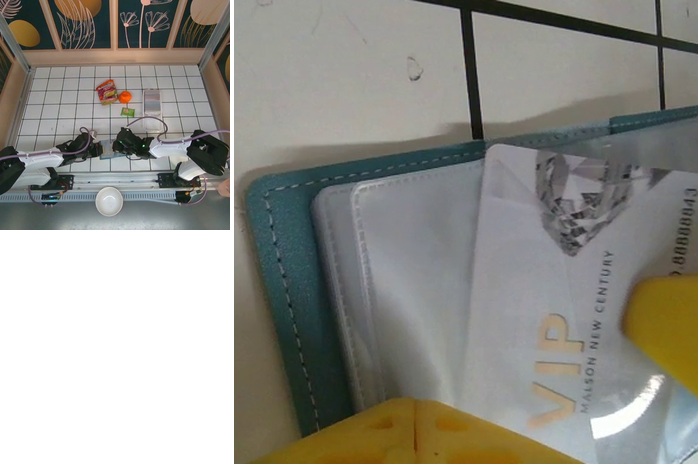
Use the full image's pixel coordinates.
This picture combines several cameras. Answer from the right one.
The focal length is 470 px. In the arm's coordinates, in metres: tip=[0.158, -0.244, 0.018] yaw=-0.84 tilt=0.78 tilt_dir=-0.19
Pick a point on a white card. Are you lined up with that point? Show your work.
White card: pixel (559, 287)
Going straight down, the gripper lands at: (377, 408)
Offset right in the picture ≈ 0.037 m
Offset up in the picture ≈ 0.026 m
Picture right, in the arm's axes = (cos(yaw), sin(yaw)) = (cos(-0.84), sin(-0.84)) = (0.667, -0.745)
Picture up, in the arm's axes = (-sin(yaw), cos(yaw)) = (0.745, 0.667)
Move = offset right * picture right + offset up * picture up = 0.037 * (0.667, -0.745) + 0.026 * (0.745, 0.667) = (0.044, -0.010) m
New position = tip + move = (0.158, -0.244) + (0.044, -0.010) = (0.202, -0.254) m
Distance to move = sqrt(0.044^2 + (-0.010)^2) = 0.045 m
Lined up (within 0.02 m)? 0.045 >= 0.02, so no
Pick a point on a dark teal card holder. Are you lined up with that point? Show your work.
Dark teal card holder: pixel (277, 310)
Going straight down, the gripper lands at: (377, 408)
Offset right in the picture ≈ -0.023 m
Offset up in the picture ≈ 0.024 m
Picture right, in the arm's axes = (cos(yaw), sin(yaw)) = (cos(-0.84), sin(-0.84)) = (0.667, -0.745)
Picture up, in the arm's axes = (-sin(yaw), cos(yaw)) = (0.745, 0.667)
Move = offset right * picture right + offset up * picture up = -0.023 * (0.667, -0.745) + 0.024 * (0.745, 0.667) = (0.003, 0.033) m
New position = tip + move = (0.158, -0.244) + (0.003, 0.033) = (0.161, -0.211) m
Distance to move = sqrt(0.003^2 + 0.033^2) = 0.033 m
Lined up (within 0.02 m)? 0.033 >= 0.02, so no
